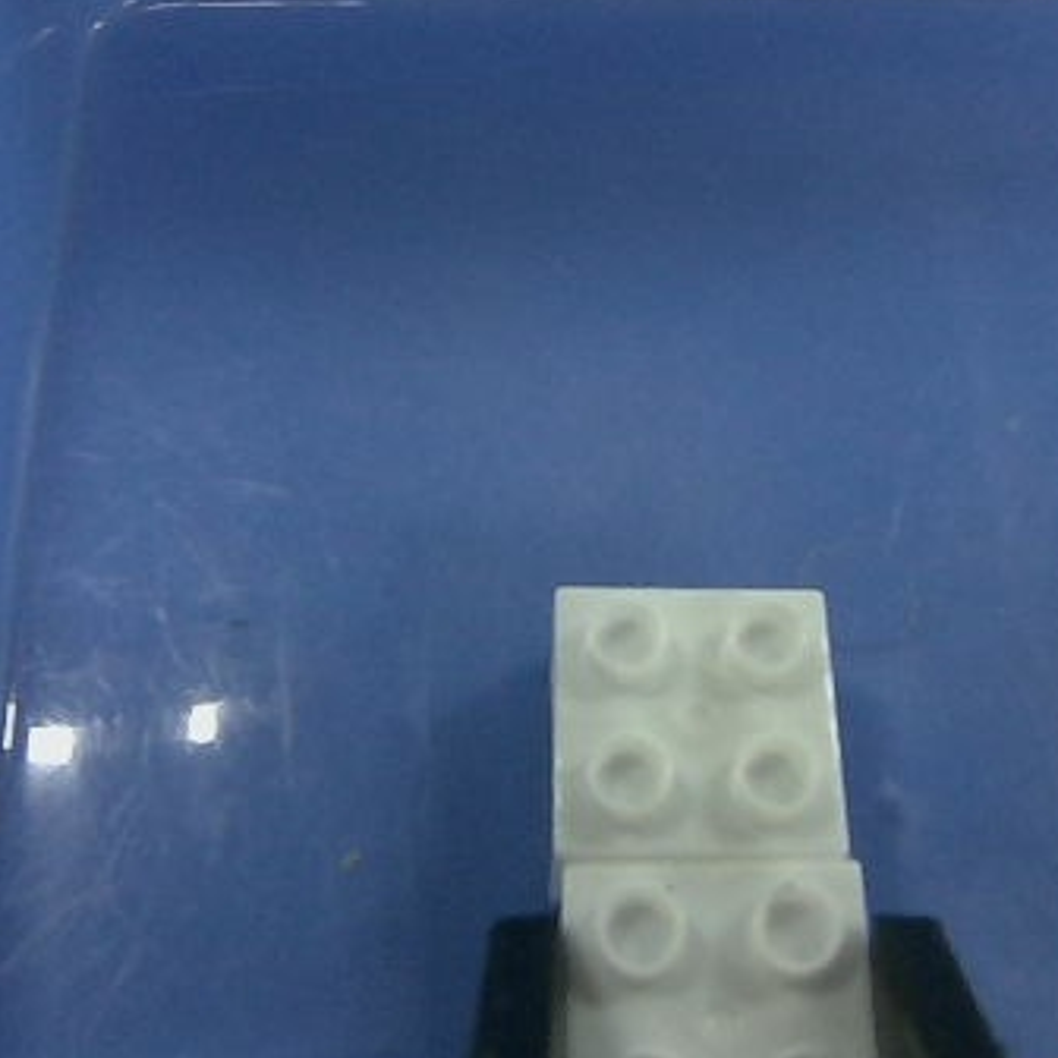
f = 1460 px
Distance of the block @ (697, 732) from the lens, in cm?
approx. 16.3 centimetres
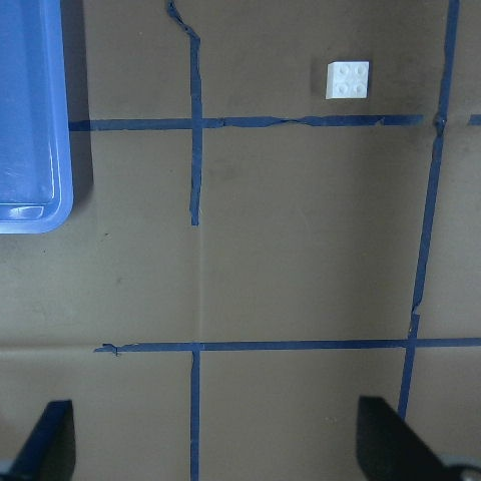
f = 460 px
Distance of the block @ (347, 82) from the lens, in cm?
approx. 42.3 centimetres
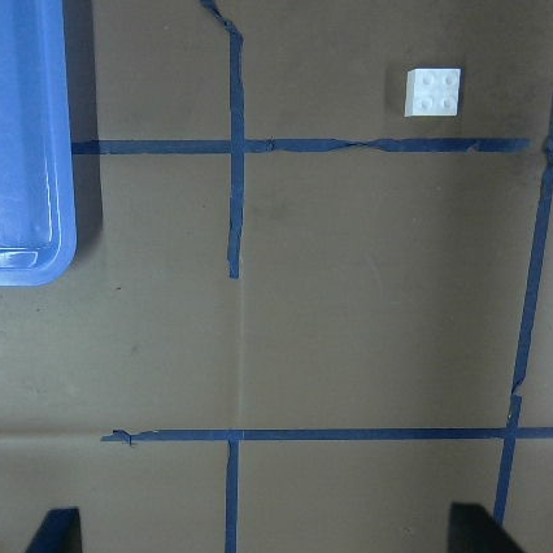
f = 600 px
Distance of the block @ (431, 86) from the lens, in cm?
approx. 42.3 centimetres
